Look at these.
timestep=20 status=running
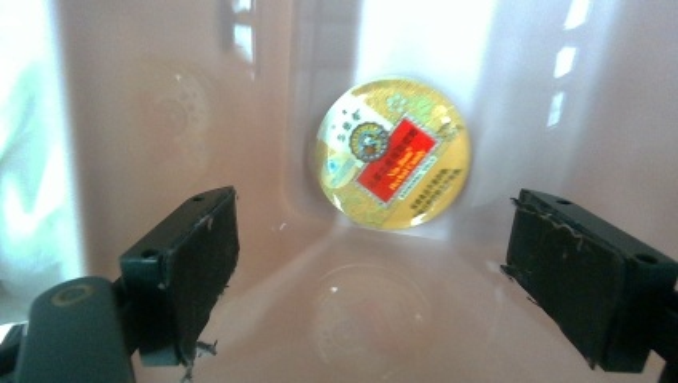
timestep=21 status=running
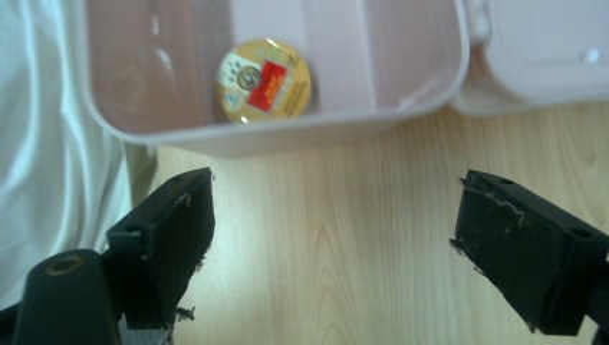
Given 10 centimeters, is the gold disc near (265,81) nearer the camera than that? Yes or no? no
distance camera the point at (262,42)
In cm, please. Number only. 23.2
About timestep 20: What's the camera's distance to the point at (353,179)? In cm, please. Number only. 16.3
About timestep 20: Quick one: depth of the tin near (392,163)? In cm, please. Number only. 15.8
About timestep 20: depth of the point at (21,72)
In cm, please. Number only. 16.5
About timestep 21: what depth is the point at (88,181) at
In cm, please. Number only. 25.6
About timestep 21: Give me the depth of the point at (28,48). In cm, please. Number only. 23.3
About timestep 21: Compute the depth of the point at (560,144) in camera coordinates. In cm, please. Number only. 25.4
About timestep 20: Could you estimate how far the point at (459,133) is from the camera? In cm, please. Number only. 15.1
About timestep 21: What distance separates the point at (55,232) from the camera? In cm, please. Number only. 24.6
